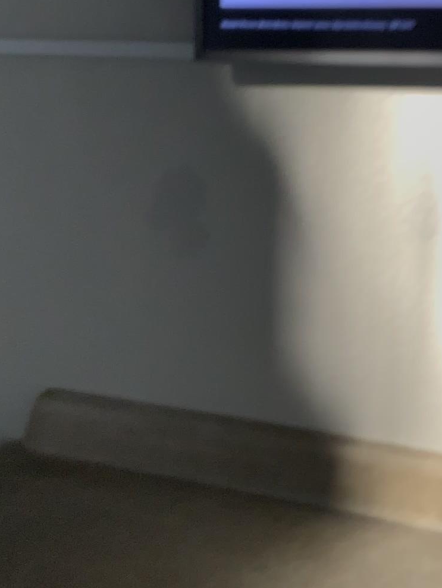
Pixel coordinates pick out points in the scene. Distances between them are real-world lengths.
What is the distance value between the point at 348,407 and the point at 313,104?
640mm

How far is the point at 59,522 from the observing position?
2015mm

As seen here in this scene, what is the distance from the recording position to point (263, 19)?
180 cm

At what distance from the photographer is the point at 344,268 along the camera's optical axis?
1.98 metres

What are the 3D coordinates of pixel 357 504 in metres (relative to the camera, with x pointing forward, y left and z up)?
(2.05, -0.29, -0.44)

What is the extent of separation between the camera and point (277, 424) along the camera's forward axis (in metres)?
2.12

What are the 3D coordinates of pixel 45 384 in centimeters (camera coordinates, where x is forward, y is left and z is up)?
(232, 42, -22)

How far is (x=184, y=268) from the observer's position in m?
2.11

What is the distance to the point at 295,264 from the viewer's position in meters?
2.01

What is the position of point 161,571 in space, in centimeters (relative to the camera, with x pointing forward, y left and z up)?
(184, 11, -52)

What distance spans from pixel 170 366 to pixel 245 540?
0.44 meters

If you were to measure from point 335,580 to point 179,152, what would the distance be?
35.8 inches

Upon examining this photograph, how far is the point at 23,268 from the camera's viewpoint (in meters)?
2.25

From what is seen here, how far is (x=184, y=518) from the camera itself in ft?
6.69

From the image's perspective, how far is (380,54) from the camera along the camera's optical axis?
1.77 m
